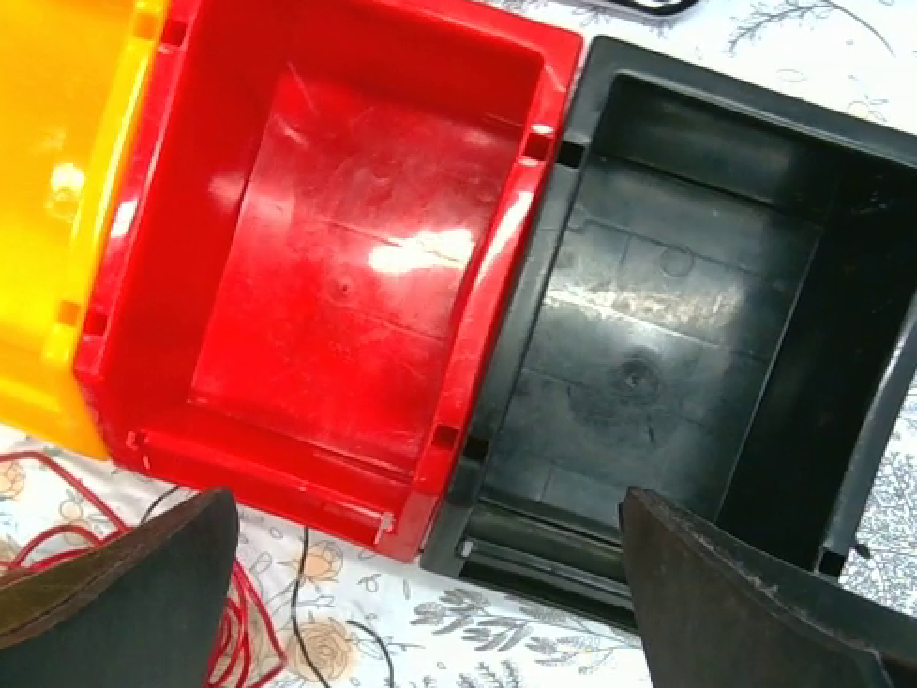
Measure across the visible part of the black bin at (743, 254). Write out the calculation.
Actual size ≈ 11.7 cm
Edges: (513, 299), (892, 425)
Size in pixels = √((892 − 513)² + (425 − 299)²) = 399 px
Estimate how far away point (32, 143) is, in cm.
29.6
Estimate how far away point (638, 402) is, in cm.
28.9
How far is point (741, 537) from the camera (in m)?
0.27
